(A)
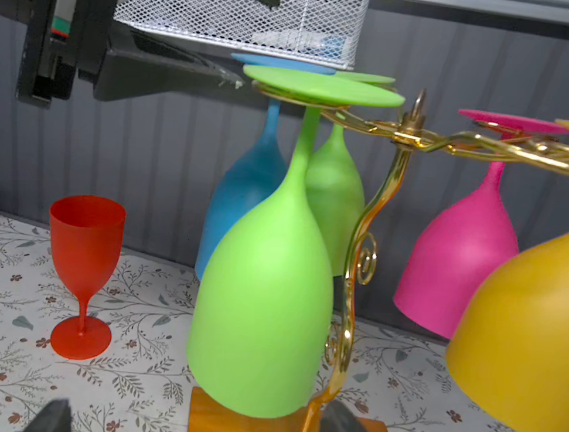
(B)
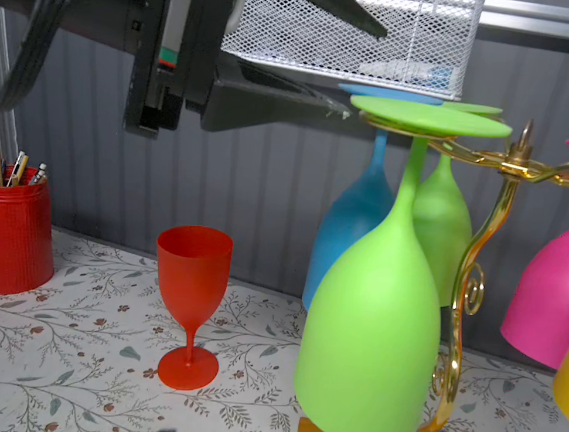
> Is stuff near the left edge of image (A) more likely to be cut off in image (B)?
No.
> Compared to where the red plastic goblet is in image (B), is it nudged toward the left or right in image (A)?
Left.
